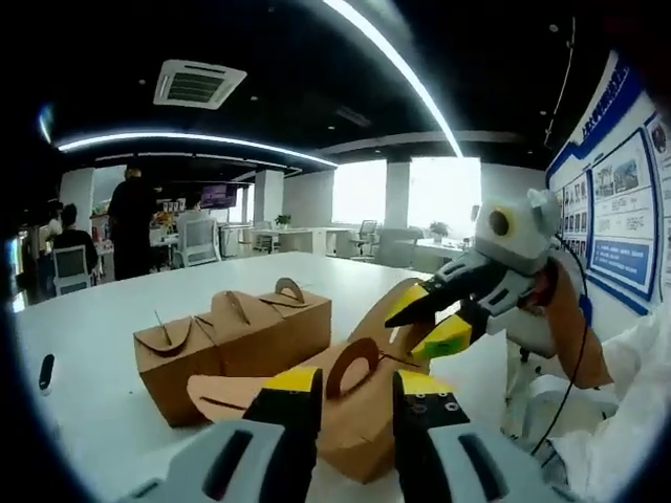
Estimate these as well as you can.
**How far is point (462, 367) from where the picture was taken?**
Point (462, 367) sits about 0.30 metres away.

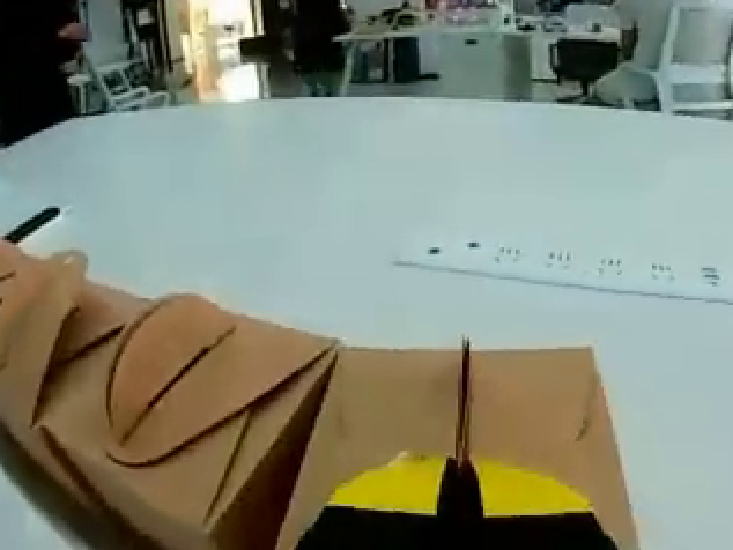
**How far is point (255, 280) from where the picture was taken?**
Point (255, 280) sits about 0.40 metres away.

